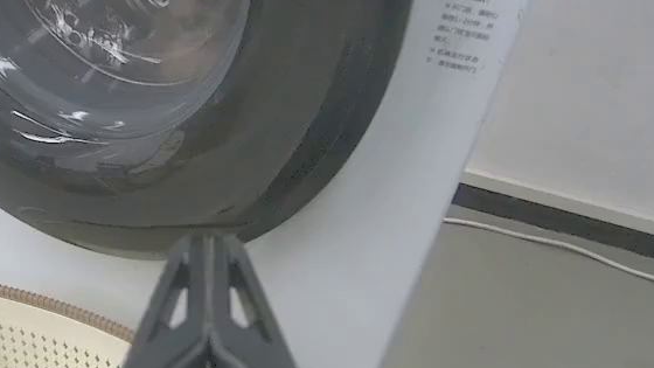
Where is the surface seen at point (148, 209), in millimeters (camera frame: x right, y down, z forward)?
(-137, 20, 429)

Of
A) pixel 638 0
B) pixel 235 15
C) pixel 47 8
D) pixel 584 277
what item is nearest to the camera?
pixel 235 15

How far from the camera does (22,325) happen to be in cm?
53.3

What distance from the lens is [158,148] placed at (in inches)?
16.26

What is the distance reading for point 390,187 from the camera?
42.2cm

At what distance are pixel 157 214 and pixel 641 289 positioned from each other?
2.617ft

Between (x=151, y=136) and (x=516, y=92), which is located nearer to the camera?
(x=151, y=136)

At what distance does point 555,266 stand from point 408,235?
1.947ft

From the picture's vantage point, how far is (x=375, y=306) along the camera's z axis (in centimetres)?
48.4

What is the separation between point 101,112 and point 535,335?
647 mm

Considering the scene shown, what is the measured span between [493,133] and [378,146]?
60.1cm

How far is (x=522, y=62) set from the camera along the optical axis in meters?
0.90

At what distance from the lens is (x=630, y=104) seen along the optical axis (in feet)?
2.95

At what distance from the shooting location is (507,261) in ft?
3.11

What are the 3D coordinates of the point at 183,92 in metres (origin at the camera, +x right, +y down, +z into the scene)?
(-0.111, -0.072, 0.440)

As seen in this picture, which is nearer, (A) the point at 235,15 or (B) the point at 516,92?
(A) the point at 235,15

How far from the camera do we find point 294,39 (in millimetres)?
334

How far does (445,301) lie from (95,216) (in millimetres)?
553

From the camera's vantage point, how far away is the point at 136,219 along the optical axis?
0.44m

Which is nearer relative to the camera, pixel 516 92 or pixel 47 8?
pixel 47 8

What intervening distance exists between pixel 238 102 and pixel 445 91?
0.13 meters

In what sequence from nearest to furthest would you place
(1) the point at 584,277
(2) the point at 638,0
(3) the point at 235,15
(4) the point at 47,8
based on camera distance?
1. (3) the point at 235,15
2. (4) the point at 47,8
3. (2) the point at 638,0
4. (1) the point at 584,277

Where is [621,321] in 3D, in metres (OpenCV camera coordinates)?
(0.402, 0.194, 0.882)
